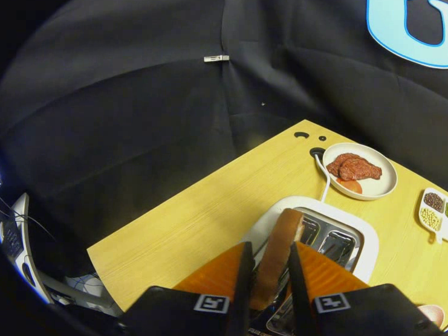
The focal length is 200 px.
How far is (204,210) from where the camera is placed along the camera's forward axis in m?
0.39

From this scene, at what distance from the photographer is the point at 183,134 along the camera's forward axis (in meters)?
0.71

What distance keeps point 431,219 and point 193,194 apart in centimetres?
55.2

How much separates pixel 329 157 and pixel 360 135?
19.7 cm

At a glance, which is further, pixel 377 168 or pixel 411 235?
pixel 377 168

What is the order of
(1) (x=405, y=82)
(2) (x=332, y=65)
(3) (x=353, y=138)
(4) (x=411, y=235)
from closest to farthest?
(4) (x=411, y=235)
(1) (x=405, y=82)
(2) (x=332, y=65)
(3) (x=353, y=138)

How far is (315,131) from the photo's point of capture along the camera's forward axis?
1.975 feet

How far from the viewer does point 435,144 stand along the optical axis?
1.011 ft

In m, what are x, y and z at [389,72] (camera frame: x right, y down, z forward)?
(0.419, -0.309, 0.331)

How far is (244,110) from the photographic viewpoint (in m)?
0.79

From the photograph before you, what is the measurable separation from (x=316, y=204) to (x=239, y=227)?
19.3 cm

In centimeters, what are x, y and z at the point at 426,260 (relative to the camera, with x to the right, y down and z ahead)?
(37.8, 22.1, 18.7)

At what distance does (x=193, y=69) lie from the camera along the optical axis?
0.59 m

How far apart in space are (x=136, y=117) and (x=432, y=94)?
86.5 cm

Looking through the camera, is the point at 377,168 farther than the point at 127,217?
No

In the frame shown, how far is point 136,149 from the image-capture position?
633mm

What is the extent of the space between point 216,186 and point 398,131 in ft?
1.78

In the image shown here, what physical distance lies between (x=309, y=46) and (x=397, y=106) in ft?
1.15

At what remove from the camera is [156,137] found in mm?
655

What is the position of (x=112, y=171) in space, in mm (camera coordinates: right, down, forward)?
(-392, 12, 612)

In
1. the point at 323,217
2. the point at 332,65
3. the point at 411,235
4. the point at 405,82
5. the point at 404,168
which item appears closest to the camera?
the point at 323,217

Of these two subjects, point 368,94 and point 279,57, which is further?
point 279,57

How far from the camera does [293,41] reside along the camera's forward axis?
508mm
